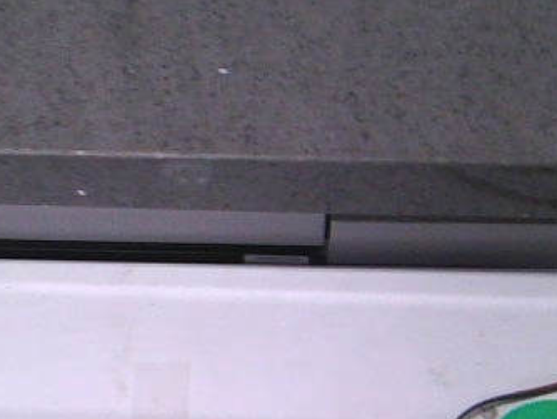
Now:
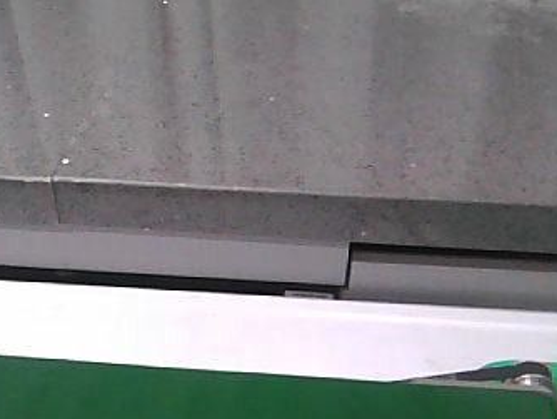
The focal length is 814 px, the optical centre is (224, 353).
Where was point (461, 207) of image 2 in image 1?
[483, 171]
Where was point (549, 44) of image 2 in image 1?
out of view
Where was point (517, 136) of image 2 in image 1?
out of view
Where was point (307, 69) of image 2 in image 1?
out of view
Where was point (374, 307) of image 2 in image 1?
[361, 280]
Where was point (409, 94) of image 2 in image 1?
out of view
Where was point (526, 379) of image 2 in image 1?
out of view
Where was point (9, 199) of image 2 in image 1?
out of view
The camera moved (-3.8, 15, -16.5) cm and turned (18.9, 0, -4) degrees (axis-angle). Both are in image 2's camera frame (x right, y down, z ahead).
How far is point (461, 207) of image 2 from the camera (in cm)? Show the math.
In image 1: (483, 171)
Lens distortion: small
Corrected for the turn = (483, 171) rotated by (-18.9, 0, 4) degrees = (482, 461)
Shift in y = 461 - 207 = 254 px
Pixels from centre = 461 - 353 = 108 px
Depth = (focal length * move down - pixels from centre * move ahead) / shift = (814 * 15 - 108 * (-16.5)) / 254 = (12210 - (-1782)) / 254 = 13992 / 254 = 55.1 cm
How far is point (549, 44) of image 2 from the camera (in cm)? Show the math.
In image 1: out of view, so can't triangulate
Estimated depth ~ 75.7 cm
